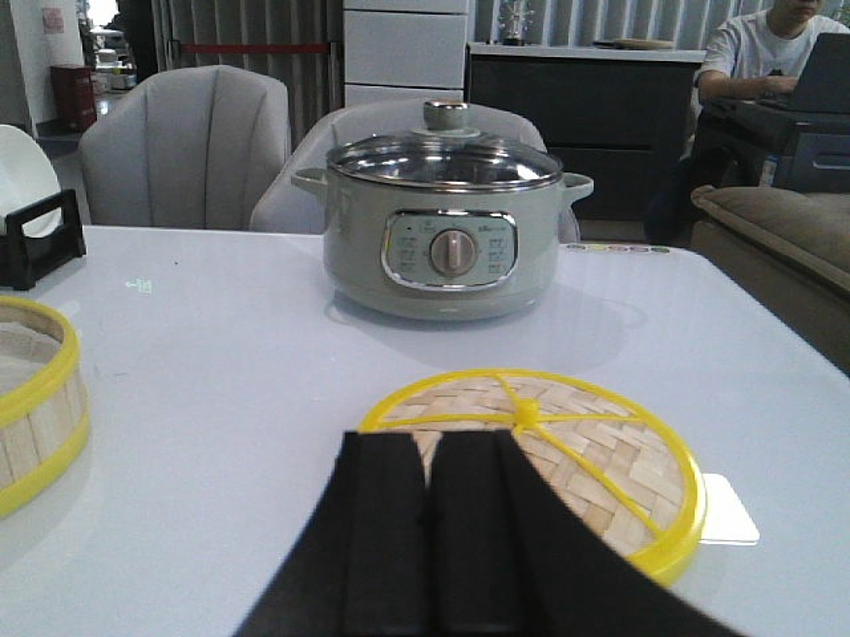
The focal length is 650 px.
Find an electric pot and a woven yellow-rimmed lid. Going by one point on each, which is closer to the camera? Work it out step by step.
Electric pot: at (441, 212), depth ~ 56.5 cm
Woven yellow-rimmed lid: at (615, 463), depth ~ 38.8 cm
Comparison: 38.8 < 56.5
Closer to the camera: woven yellow-rimmed lid
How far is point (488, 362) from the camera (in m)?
0.568
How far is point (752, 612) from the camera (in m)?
0.333
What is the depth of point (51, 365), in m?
0.401
